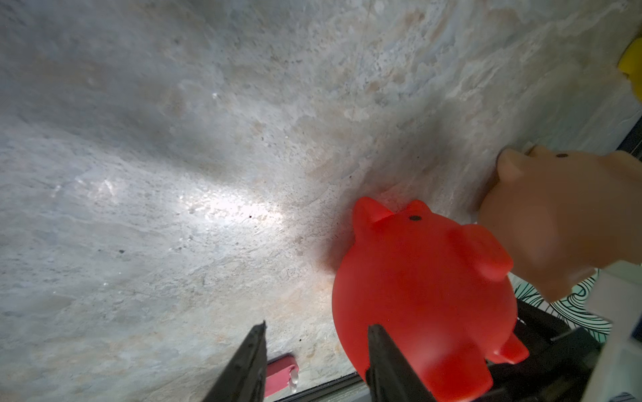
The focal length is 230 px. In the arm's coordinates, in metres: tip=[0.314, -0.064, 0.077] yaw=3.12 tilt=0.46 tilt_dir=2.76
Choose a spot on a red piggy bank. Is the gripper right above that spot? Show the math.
Red piggy bank: pixel (422, 281)
Spot straight below the gripper: (272, 230)
Error right in the image: about 0.060 m
Error up in the image: about -0.002 m
Image right, in the arm's axes = (cos(yaw), sin(yaw)) = (cos(3.12), sin(3.12)) = (-1.000, 0.022)
Image up, in the arm's axes = (-sin(yaw), cos(yaw)) = (-0.022, -1.000)
Move = error right * image right + error up * image up = 0.060 * (-1.000, 0.022) + (-0.002) * (-0.022, -1.000) = (-0.060, 0.003) m
New position = tip + move = (0.314, -0.064) + (-0.060, 0.003) = (0.254, -0.061) m
Distance to move = sqrt((-0.060)^2 + 0.003^2) = 0.060 m
Lined up (within 0.02 m)? 0.060 >= 0.02, so no
